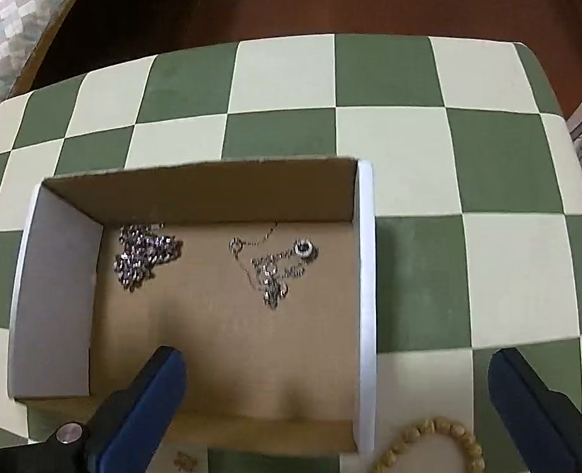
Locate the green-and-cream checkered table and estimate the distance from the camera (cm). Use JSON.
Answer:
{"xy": [390, 99], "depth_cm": 25.2}

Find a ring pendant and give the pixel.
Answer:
(304, 249)

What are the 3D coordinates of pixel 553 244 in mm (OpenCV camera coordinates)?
(165, 4, 206)

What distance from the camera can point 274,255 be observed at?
0.23 m

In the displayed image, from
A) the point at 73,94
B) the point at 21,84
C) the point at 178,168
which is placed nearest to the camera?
the point at 178,168

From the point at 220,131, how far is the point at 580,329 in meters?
0.27

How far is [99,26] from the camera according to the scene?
39.40 inches

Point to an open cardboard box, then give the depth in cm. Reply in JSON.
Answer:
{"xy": [368, 294], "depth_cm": 14.3}

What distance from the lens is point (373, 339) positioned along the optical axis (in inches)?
5.43

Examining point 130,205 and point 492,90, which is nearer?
point 130,205

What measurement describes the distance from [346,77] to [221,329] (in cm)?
19.1

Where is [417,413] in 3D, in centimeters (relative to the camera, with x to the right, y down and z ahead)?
(6.8, 9.8, 19.0)

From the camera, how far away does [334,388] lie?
200 millimetres

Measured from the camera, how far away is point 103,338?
0.23m

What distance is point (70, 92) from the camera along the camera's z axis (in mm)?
305

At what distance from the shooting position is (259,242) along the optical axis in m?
0.23

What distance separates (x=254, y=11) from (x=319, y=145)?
2.829 feet

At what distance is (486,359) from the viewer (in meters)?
0.19

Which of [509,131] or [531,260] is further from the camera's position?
[509,131]

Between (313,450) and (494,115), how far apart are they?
0.788ft
